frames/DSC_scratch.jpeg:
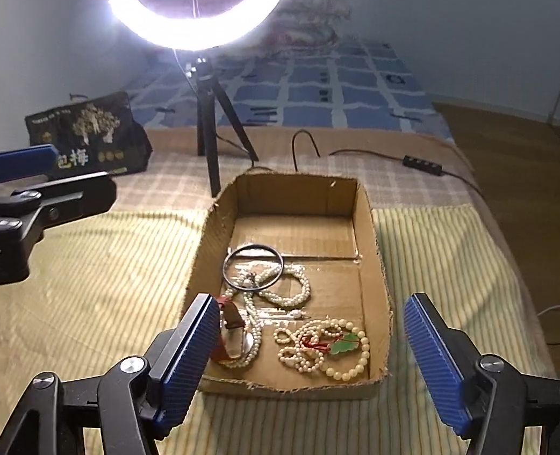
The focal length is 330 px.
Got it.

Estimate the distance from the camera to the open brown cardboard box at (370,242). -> Its depth is about 34.4 cm.
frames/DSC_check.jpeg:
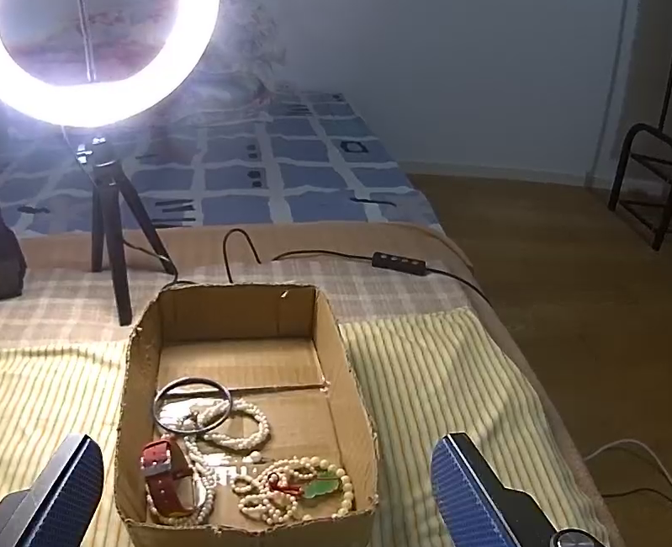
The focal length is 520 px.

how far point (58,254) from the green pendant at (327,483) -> They're about 50.4 cm apart.
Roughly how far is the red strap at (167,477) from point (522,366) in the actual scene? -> Just about 40.2 cm.
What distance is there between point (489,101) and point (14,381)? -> I'd say 185.2 cm.
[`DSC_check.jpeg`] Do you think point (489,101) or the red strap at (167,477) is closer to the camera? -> Closer: the red strap at (167,477)
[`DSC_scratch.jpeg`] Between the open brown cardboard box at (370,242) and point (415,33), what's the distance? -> Around 153.5 cm.
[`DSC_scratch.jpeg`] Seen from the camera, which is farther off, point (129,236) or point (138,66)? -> Point (138,66) is the farther one.
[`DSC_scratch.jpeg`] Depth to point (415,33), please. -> Depth: 135.8 cm.
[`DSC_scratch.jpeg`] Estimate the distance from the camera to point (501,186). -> About 104.0 cm.
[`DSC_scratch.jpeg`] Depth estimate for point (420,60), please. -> About 145.3 cm.
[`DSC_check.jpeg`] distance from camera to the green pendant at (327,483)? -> Roughly 36.9 cm.
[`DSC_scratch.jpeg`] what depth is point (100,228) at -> Roughly 44.5 cm.
